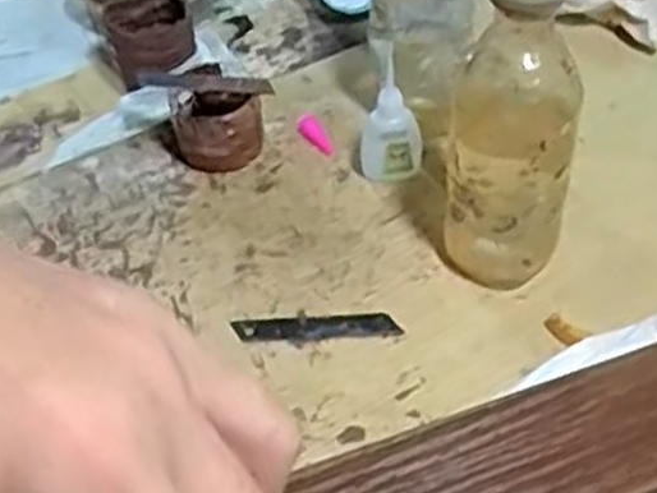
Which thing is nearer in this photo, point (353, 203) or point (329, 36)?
point (353, 203)

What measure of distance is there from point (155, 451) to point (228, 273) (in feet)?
1.547

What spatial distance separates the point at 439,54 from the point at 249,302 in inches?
8.49

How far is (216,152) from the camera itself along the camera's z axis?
724 mm

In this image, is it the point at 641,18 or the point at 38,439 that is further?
the point at 641,18

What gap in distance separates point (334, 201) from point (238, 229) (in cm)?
6.9

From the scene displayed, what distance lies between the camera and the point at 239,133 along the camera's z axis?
716mm

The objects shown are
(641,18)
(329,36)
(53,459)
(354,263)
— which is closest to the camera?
(53,459)

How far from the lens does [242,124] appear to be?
71.2cm

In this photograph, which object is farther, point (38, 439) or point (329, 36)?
point (329, 36)

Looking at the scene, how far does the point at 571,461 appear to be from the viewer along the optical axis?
0.302m

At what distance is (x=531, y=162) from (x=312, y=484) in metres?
0.310

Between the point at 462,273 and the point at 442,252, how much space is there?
0.019 metres

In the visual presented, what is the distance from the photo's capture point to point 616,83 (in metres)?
0.783

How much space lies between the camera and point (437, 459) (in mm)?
304

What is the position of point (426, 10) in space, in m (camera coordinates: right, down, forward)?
(0.064, -0.154, 0.658)

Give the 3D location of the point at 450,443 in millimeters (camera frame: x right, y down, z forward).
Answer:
(37, 59, 308)

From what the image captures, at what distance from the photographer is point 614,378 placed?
32.0 centimetres

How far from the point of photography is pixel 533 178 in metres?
0.569

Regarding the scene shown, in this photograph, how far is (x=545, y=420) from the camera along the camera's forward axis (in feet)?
1.020

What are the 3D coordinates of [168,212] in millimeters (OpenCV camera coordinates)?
(-111, -24, 706)

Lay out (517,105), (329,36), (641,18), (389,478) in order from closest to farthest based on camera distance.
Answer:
(389,478) < (517,105) < (641,18) < (329,36)

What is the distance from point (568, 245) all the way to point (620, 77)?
0.647ft
